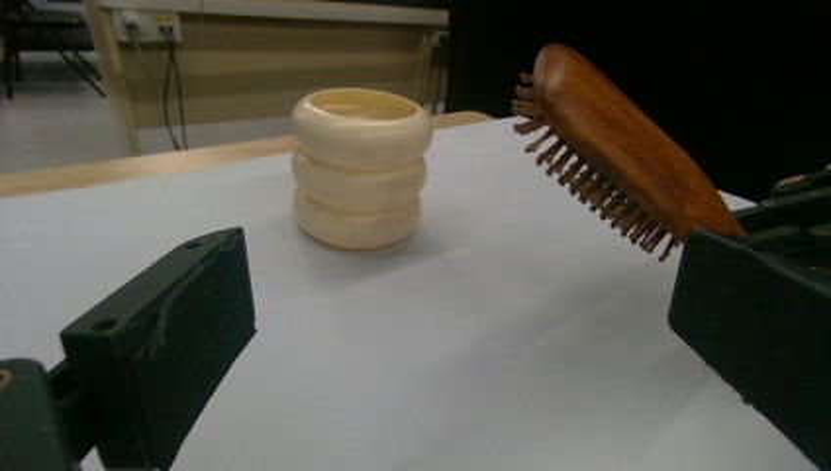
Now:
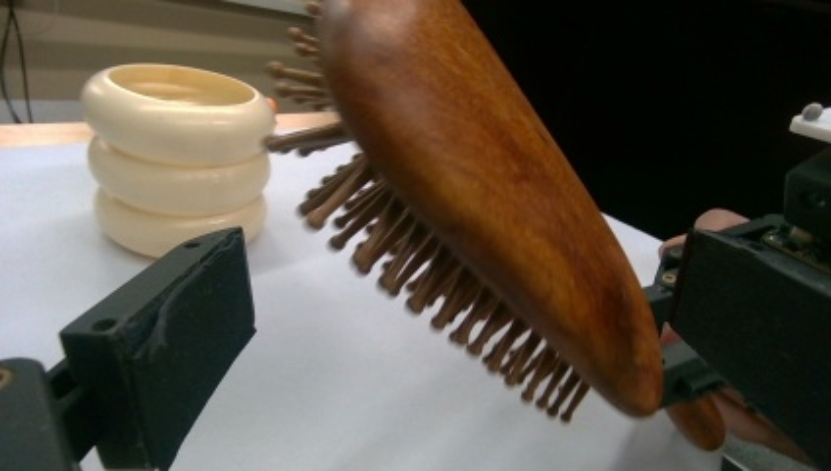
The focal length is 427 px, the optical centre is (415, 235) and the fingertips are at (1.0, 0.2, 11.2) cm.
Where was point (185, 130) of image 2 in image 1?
[368, 141]
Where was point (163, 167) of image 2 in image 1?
[351, 172]
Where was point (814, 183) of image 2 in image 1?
out of view
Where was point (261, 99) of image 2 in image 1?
[422, 110]
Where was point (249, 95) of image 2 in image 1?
[410, 107]
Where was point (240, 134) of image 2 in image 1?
[410, 142]
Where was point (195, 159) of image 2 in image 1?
[375, 165]
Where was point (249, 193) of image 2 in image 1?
[412, 192]
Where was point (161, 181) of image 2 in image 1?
[349, 184]
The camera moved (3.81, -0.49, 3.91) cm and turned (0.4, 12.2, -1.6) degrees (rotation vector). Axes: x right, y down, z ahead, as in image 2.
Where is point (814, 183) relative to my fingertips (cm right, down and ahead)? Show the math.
Match in image 1: out of view, so can't triangulate
Depth ≈ 17.0 cm
Right of the camera = (x - centre x) * depth / focal length = (814 - 415) * 17.0 / 427 = 15.9 cm
Down from the camera = (y - centre y) * depth / focal length = (183 - 235) * 17.0 / 427 = -2.1 cm
From the fingertips = (right, down, depth) - fingertips = (15.9, -2.1, 17.0) - (1.0, 0.2, 11.2) = (14.9, -2.3, 5.8) cm
Would closing now pinch that exact spot? no
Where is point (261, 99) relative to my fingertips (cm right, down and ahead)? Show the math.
Match in image 1: (422, 110)
Lens distortion: small
With the camera's turn undone = (422, 110) rotated by (-0.4, -12.2, 1.6) degrees = (334, 110)
Disparity in x = 334 - 261 = 73 px
Pixels from centre = 334 - 415 = -81 px
Depth = (focal length * move right - pixels from centre * move ahead) / disparity = (427 * 3.81 - (-81) * 3.91) / 73 = (1626.87 - (-316.71)) / 73 = 1943.58 / 73 = 26.6 cm
Right of the camera = (x - centre x) * depth / focal length = (261 - 415) * 26.6 / 427 = -9.6 cm
Down from the camera = (y - centre y) * depth / focal length = (99 - 235) * 26.6 / 427 = -8.5 cm
From the fingertips = (right, down, depth) - fingertips = (-9.6, -8.5, 26.6) - (1.0, 0.2, 11.2) = (-10.6, -8.7, 15.4) cm
Would closing now pinch that exact spot? no
